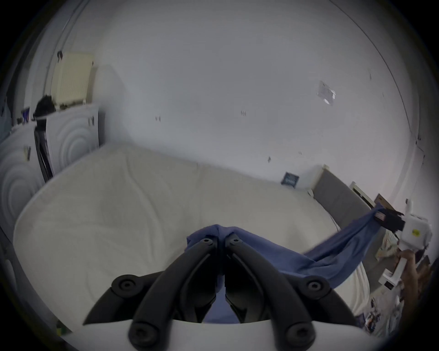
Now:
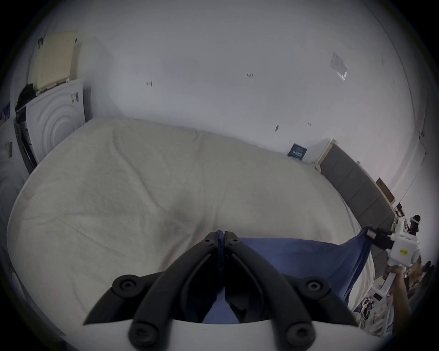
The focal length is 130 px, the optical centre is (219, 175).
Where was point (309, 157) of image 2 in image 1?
[302, 183]
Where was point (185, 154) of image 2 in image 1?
[187, 183]
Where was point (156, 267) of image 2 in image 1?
[160, 269]
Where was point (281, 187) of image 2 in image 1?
[269, 213]
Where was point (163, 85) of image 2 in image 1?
[170, 120]
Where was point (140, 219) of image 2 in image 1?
[149, 232]
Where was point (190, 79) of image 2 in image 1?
[193, 116]
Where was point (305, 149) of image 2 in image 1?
[297, 177]
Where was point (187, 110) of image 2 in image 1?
[190, 144]
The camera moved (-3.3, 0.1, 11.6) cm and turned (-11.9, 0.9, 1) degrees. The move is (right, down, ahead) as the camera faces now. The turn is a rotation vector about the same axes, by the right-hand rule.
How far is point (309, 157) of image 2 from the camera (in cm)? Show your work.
Match in image 1: (302, 183)
Lens distortion: too large to triangulate
Depth by eye ~ 106.8 cm
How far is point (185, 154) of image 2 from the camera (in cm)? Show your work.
Match in image 1: (187, 183)
Lens distortion: small
Corrected for the turn = (187, 183) rotated by (11.9, -0.9, -1) degrees = (184, 156)
Shift in y = 156 - 154 = 2 px, too small to triangulate
Depth by eye ~ 58.2 cm
